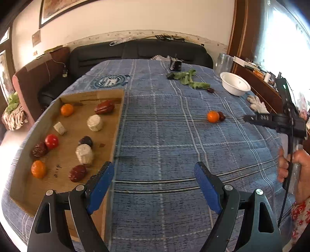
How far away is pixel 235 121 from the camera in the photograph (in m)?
0.281

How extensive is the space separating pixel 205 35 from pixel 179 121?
5.206 ft

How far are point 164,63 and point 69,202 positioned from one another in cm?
68.9

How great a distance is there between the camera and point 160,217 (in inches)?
5.00

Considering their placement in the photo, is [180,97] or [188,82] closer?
[180,97]

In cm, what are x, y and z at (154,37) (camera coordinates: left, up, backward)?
(0.6, 113.4, -112.7)

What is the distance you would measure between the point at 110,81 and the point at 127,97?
0.536ft

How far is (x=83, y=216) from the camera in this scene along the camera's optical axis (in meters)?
0.044

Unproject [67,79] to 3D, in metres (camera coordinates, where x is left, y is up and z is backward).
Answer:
(1.085, 0.641, -1.093)

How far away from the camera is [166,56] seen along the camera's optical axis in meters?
1.134

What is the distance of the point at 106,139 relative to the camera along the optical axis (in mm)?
209

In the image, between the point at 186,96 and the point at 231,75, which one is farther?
the point at 231,75

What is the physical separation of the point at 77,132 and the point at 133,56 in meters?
1.232

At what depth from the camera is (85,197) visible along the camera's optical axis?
0.061 m

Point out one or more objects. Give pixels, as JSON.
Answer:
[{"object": "tray", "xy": [116, 124]}]

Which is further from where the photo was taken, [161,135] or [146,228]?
[161,135]

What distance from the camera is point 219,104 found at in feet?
1.082

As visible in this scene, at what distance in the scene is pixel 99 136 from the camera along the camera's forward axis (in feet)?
0.696
